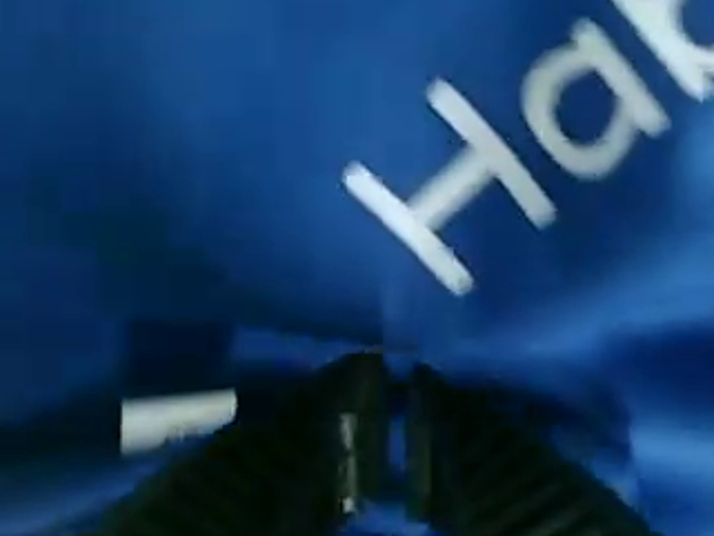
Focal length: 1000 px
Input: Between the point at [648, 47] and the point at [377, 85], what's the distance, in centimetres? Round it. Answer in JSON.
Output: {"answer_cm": 3}
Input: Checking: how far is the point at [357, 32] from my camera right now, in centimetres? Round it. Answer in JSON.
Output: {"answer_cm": 11}
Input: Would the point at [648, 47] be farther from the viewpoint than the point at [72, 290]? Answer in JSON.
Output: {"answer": false}
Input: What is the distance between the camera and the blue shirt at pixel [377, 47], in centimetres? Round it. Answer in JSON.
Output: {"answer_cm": 11}
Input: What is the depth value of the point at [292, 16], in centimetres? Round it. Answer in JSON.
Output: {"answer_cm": 11}
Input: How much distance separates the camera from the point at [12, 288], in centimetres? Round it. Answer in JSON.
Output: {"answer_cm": 13}
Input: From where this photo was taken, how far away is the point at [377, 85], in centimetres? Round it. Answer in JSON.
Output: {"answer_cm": 12}
